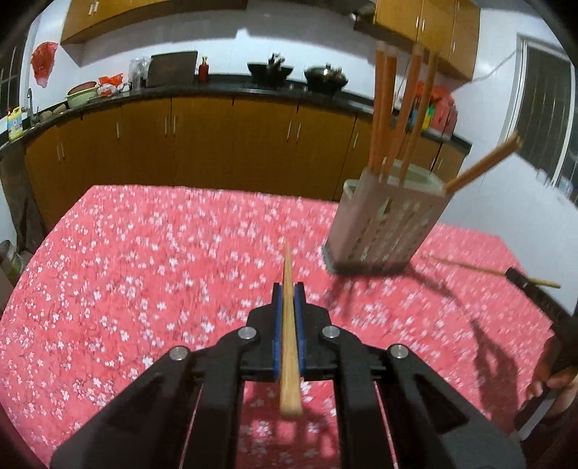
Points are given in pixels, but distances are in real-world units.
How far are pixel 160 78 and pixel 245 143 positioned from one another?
1.004 metres

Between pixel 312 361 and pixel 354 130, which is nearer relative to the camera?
pixel 312 361

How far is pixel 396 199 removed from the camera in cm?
20.6

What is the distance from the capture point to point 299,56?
4.288 ft

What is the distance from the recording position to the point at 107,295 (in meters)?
0.182

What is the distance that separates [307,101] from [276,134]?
0.900 feet

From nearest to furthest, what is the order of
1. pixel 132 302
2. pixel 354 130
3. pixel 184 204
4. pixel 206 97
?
pixel 132 302 < pixel 184 204 < pixel 206 97 < pixel 354 130

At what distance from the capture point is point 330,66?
119.3cm

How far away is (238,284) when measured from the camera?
240 mm

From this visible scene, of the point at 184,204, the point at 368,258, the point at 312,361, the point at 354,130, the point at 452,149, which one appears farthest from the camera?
the point at 452,149

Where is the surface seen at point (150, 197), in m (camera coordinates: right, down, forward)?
(-0.241, -0.065, 0.330)

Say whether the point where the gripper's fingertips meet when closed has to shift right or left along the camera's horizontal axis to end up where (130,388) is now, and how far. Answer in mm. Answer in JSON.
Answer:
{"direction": "left", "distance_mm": 49}

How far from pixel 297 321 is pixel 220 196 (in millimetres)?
319

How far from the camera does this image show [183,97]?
976 millimetres

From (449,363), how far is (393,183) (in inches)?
9.05

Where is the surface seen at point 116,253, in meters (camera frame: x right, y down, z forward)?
(-0.226, 0.024, 0.229)

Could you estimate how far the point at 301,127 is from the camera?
3.957ft

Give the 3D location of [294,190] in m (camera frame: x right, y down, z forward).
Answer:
(0.045, -0.307, 1.496)

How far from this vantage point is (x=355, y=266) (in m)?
0.274

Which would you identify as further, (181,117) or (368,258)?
(181,117)

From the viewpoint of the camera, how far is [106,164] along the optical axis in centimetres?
110.6

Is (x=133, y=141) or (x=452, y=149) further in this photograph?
(x=452, y=149)

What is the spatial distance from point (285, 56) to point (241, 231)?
169.2 cm

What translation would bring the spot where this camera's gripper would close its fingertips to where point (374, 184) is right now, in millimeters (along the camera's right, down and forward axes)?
(81, -82, 61)

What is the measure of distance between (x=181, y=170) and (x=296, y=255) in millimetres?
1287

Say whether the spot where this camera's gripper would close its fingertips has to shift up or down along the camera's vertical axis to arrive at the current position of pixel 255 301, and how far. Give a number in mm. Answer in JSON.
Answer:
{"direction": "down", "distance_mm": 36}

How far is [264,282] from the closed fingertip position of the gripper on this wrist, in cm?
12.4
